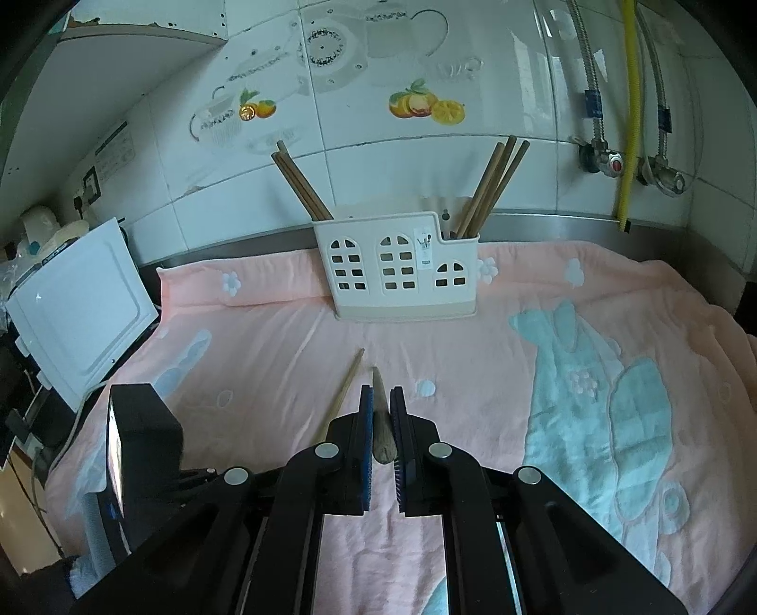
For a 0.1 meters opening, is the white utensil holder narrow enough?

No.

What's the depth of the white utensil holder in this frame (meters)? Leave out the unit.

0.335

